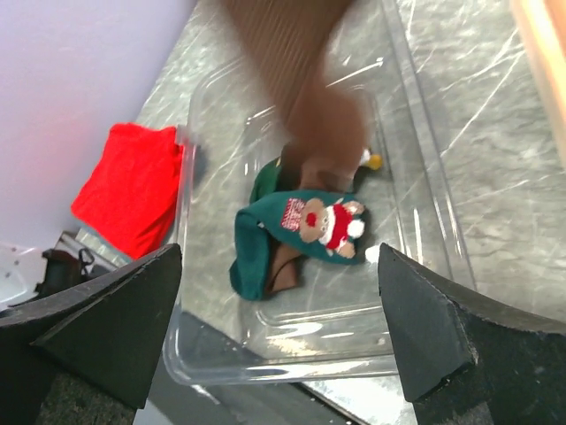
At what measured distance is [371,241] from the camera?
0.385m

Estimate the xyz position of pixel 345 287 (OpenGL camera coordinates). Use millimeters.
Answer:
(61, -84, -383)

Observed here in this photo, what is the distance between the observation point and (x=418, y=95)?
31.7 cm

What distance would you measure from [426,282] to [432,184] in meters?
0.204

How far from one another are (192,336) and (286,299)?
15.2 cm

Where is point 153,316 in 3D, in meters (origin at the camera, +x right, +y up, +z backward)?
(-0.047, -0.036, -0.119)

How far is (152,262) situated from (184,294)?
417mm

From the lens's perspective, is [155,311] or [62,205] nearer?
[155,311]

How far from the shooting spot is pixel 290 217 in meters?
0.391

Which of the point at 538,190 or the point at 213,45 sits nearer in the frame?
the point at 538,190

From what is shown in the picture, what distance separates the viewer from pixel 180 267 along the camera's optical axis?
15.0 cm

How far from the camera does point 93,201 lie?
65.3cm

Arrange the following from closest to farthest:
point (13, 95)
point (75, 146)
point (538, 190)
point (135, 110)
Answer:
1. point (538, 190)
2. point (13, 95)
3. point (75, 146)
4. point (135, 110)

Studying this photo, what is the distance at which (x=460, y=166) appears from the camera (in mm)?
365

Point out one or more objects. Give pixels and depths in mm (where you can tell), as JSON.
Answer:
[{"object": "folded red cloth", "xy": [133, 186], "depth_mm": 606}, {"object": "clear bin", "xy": [402, 190]}]

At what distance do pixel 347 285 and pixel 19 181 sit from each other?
0.686 m

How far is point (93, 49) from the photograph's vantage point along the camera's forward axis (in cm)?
73.9

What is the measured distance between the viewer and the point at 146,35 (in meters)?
0.821
